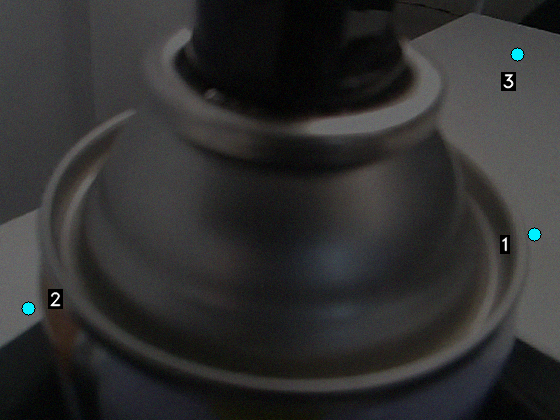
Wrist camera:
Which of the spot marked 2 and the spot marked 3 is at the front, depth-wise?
spot marked 2
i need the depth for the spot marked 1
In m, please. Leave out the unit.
0.316
